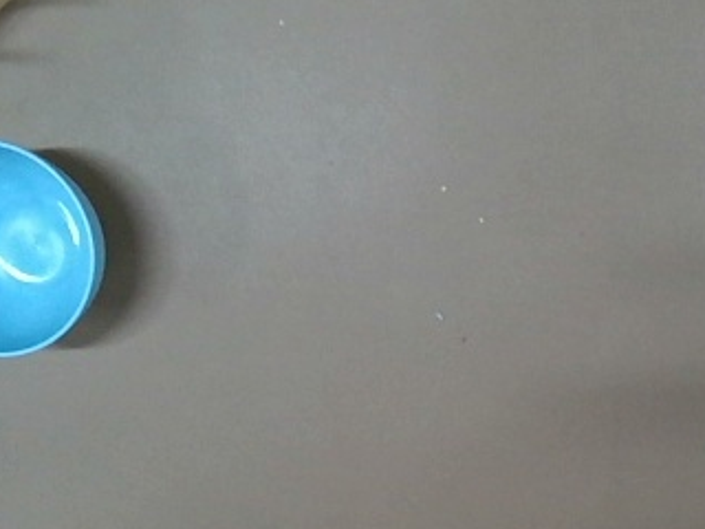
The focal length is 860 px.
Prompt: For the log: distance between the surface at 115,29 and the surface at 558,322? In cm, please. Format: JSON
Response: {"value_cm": 34.9}

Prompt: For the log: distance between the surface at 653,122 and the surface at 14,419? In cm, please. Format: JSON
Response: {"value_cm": 48.9}

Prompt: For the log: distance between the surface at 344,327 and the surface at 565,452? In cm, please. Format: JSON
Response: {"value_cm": 17.6}

